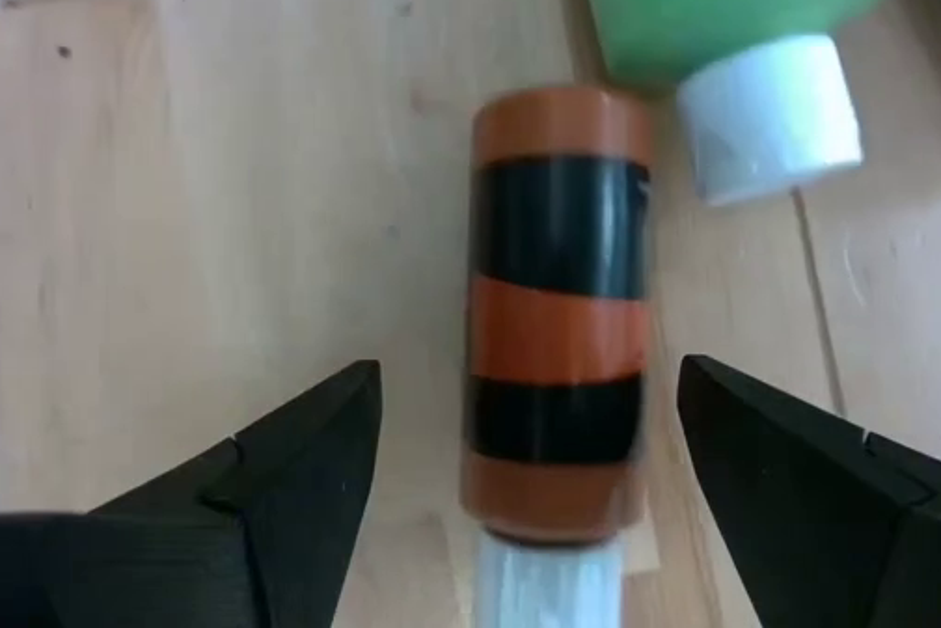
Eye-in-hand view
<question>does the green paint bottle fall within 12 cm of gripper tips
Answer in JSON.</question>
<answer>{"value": true}</answer>
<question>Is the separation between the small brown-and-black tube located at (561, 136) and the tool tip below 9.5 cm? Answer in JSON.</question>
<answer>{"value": true}</answer>
